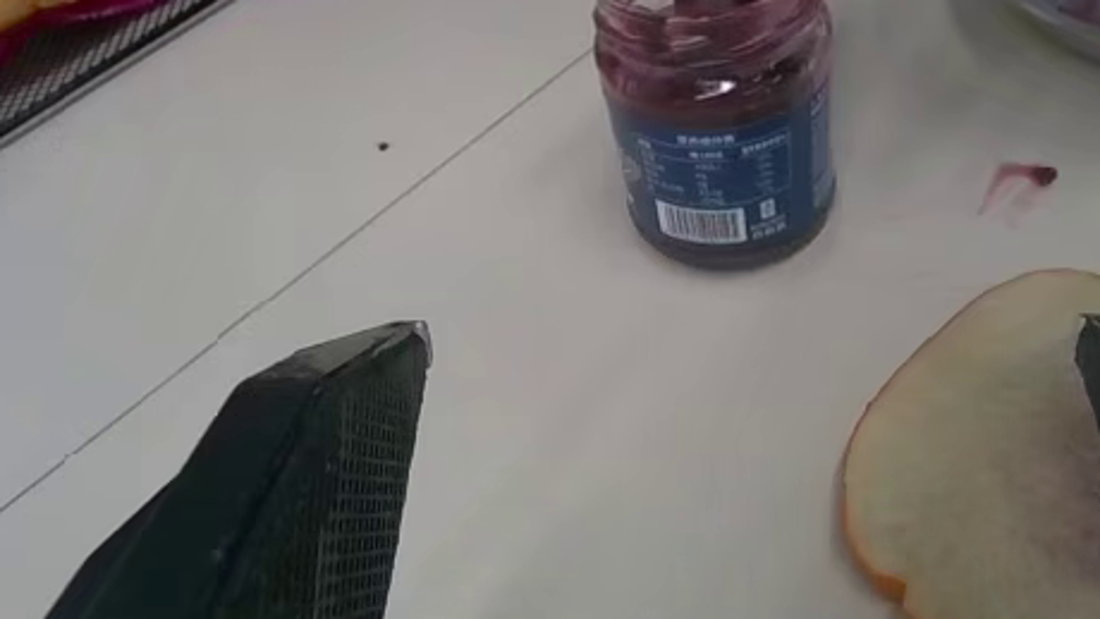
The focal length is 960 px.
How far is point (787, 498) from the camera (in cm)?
20.9
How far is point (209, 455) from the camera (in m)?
0.067
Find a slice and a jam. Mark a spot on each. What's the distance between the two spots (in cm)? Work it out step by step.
Slice: pixel (981, 515), depth ≈ 18.7 cm
Jam: pixel (716, 82), depth ≈ 20.7 cm
Difference in the image plane ≈ 10.3 cm
Depth difference = 20.7 − 18.7 = 2.0 cm
Straight-line distance = √(difference in the image plane² + depth difference²) = √(10.3² + 2.0²) = 10.5 cm
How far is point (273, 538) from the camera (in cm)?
6.4
